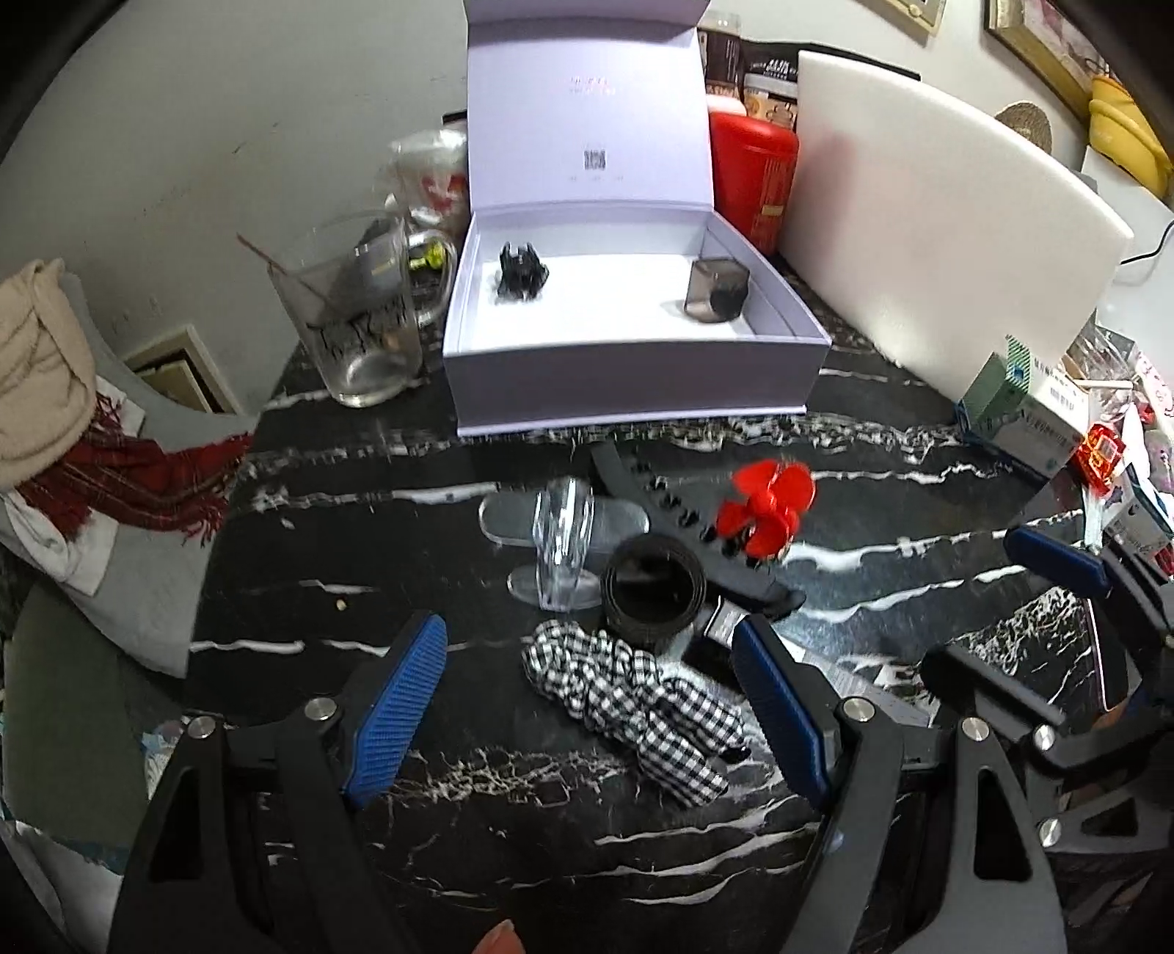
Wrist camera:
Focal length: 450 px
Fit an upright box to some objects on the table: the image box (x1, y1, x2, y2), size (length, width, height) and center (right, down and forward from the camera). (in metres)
1. checkered fabric scrunchie: [522, 620, 745, 806]; [0.095, 0.038, 0.029]; [0.018, 0.089, 0.157] m
2. black tape roll: [601, 533, 706, 647]; [0.039, 0.037, 0.042]; [0.025, 0.050, 0.178] m

